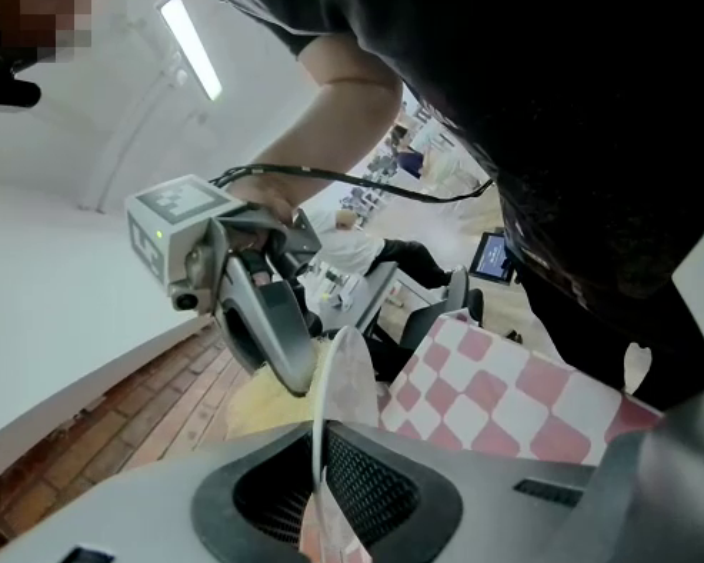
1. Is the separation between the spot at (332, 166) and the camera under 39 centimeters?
Yes
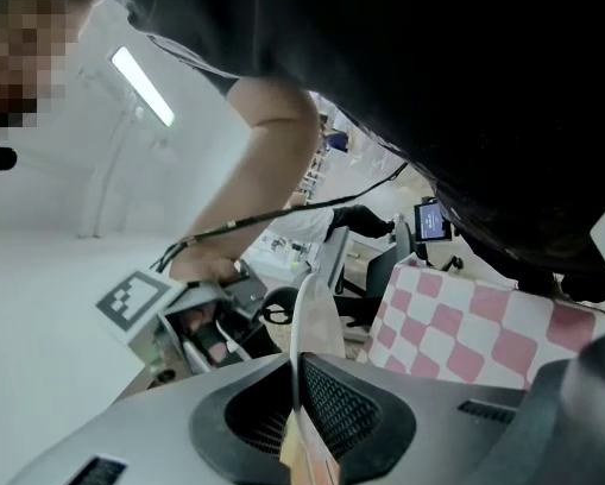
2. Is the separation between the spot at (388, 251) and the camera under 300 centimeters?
Yes
